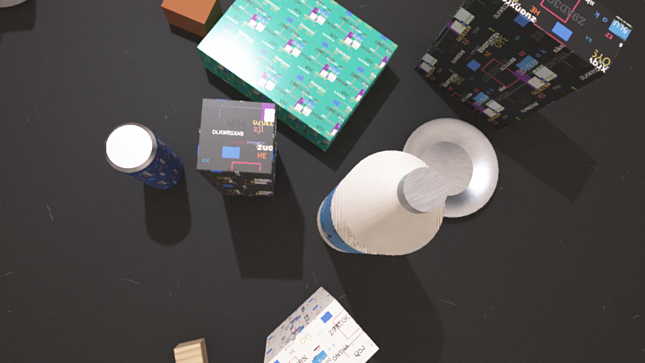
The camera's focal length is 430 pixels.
depth check: the box at 238,146 beyond the bottle at 384,206?
Answer: yes
Which is at a greater distance from the camera, the spot at 299,84 or the can at 142,155? Tell me briefly.
Answer: The spot at 299,84, I'd say.
Need depth of the spot at 160,237 from the camera. Tell me briefly.
Answer: 55.8 centimeters or so.
I'd like the distance from the camera to the spot at 93,46. Tell me briefly.
Answer: Maybe 58.8 centimeters.
Using depth, how far is the box at 238,146 from the bottle at 384,206? Tell me briefly.
Answer: roughly 16.1 centimeters
What depth would a depth sensor at the camera report for the spot at 544,42? Tell me briefly.
Answer: It's roughly 44.0 centimeters from the lens.
Looking at this photo, what's the depth of the spot at 390,168? Tell me briefly.
Answer: Close to 32.4 centimeters.
how far away is the spot at 528,245 from the camera in this shot
Tell me briefly.
Answer: Roughly 60.7 centimeters.
